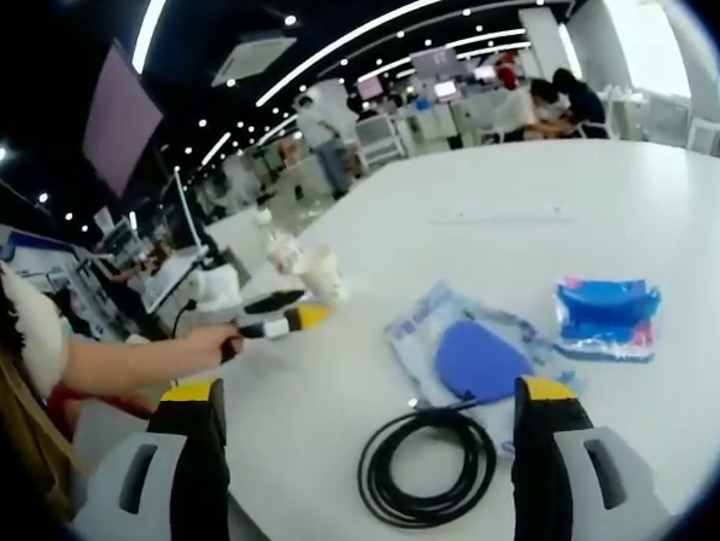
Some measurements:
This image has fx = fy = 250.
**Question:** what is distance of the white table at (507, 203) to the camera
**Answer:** 17.4 in

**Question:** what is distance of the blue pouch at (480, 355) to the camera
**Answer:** 8.7 in

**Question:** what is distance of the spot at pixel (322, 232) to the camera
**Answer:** 28.5 in

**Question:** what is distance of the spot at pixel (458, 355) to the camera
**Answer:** 9.2 in

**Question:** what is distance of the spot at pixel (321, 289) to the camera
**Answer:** 15.5 in

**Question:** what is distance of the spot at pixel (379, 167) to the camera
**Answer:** 107.9 in

